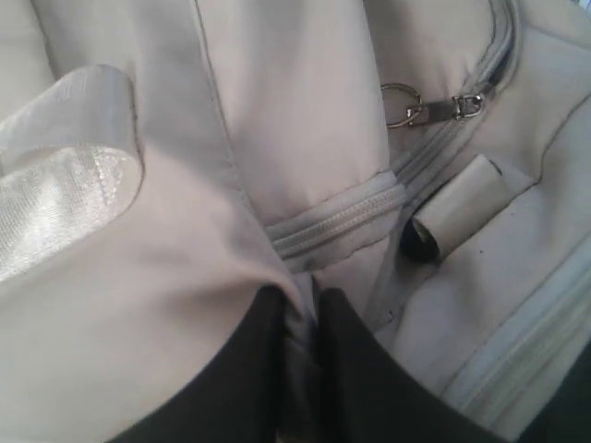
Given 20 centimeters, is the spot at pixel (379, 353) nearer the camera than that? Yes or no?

yes

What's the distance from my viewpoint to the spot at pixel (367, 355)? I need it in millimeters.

roughly 84 millimeters

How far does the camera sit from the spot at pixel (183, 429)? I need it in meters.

roughly 0.062 meters

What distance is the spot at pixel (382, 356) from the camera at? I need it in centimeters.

roughly 8.4 centimeters

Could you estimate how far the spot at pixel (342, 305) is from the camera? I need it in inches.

roughly 4.1 inches

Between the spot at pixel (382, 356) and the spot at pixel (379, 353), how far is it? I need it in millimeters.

roughly 1 millimeter

